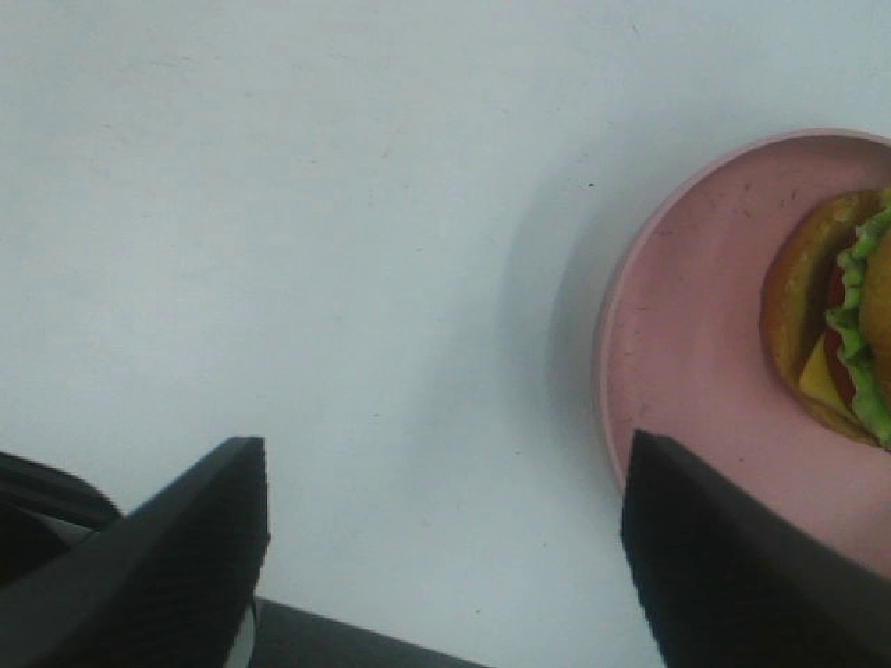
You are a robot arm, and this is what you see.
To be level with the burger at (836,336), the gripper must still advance 14 cm.
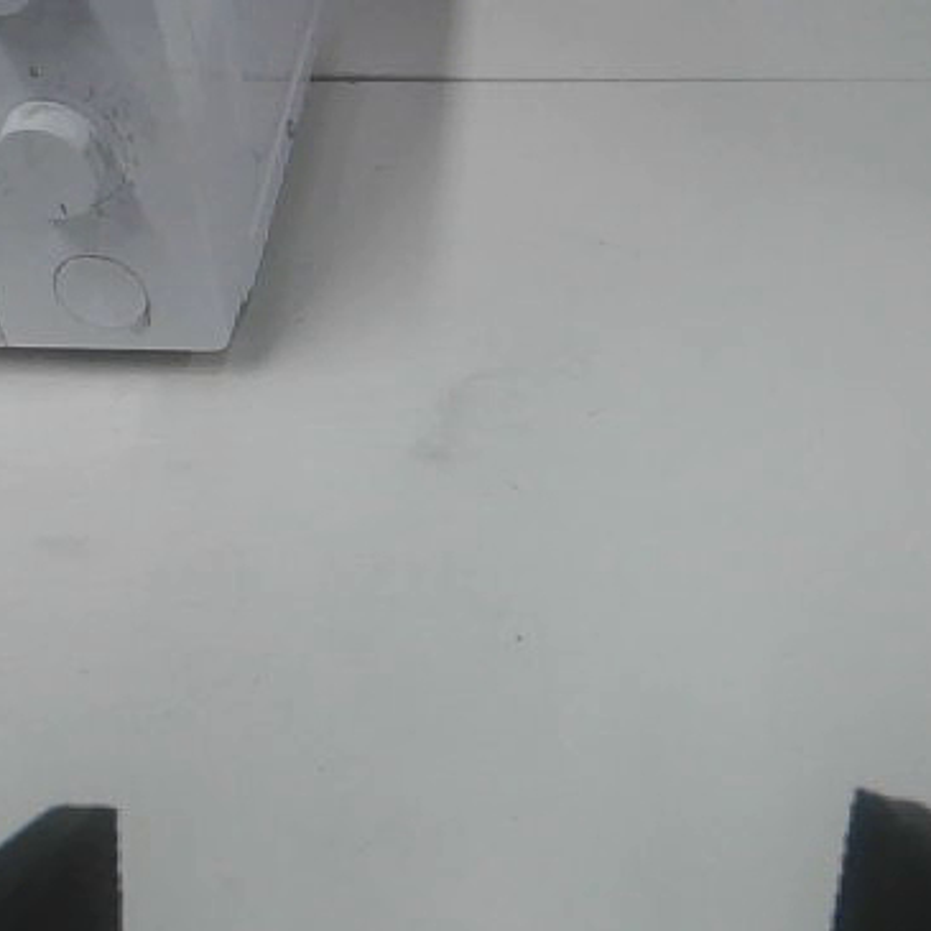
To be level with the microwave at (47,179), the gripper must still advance 36 cm.
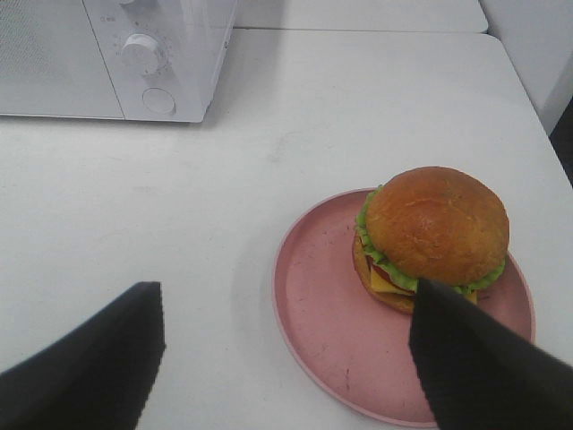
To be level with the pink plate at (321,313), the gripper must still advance 22 cm.
